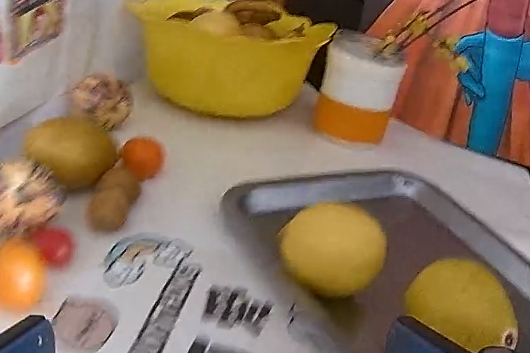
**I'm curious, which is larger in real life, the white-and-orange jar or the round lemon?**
the white-and-orange jar

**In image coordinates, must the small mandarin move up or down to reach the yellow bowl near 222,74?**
up

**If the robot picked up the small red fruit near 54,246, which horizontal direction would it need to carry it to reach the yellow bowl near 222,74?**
right

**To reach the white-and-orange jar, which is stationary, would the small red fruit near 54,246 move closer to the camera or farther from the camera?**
farther

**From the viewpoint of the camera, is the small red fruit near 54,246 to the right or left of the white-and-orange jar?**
left

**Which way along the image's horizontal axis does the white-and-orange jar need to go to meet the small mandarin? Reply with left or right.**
left

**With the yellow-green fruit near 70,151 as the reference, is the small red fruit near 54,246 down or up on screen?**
down

